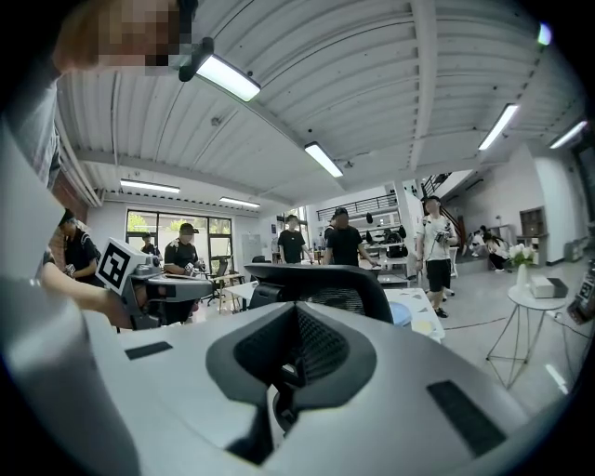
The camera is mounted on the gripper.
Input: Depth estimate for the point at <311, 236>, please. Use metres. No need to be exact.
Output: about 5.75m
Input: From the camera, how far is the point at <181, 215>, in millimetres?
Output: about 3855mm
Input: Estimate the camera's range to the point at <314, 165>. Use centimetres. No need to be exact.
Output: about 287cm
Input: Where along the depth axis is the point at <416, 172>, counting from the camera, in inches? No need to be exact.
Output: about 112in
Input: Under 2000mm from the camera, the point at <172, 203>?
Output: no
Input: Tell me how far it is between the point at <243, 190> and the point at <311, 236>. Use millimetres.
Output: about 3297mm
